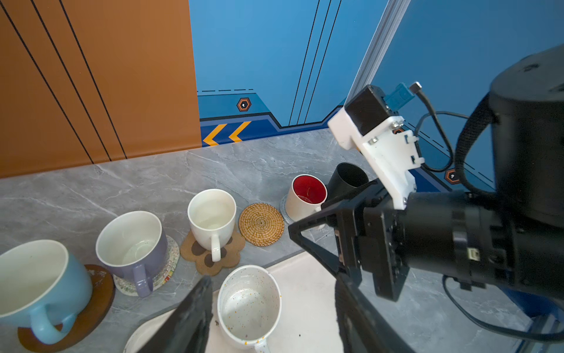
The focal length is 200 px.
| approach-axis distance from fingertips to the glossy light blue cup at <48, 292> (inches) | 3 |
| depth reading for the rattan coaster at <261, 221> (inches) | 18 |
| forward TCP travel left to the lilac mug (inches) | 8 |
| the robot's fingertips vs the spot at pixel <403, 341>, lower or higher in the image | higher |
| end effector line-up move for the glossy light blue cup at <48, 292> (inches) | left 10, down 5 |
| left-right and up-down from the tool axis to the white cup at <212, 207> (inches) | left 5, down 6 |
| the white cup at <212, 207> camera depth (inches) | 16 |
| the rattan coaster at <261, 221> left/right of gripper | left |
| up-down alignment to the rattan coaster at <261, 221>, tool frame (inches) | down 9 |
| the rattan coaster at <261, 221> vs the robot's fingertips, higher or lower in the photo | higher |
